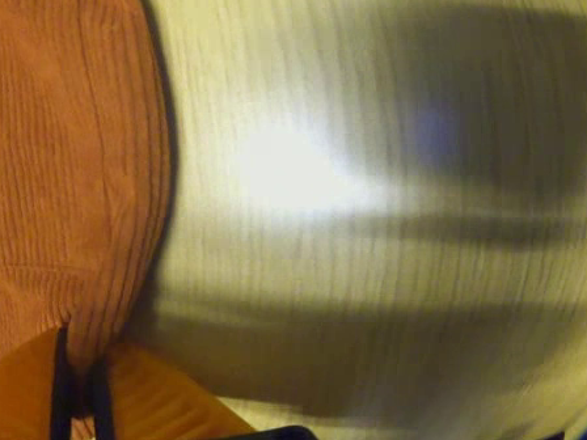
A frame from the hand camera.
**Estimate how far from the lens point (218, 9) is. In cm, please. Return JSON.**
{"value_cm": 10.1}

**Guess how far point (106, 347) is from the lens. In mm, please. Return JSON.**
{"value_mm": 118}

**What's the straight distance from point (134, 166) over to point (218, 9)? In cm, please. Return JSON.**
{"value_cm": 5.5}

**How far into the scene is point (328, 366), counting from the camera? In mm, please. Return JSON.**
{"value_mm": 120}

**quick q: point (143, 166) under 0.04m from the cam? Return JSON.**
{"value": false}

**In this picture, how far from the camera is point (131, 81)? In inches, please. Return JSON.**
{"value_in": 4.1}

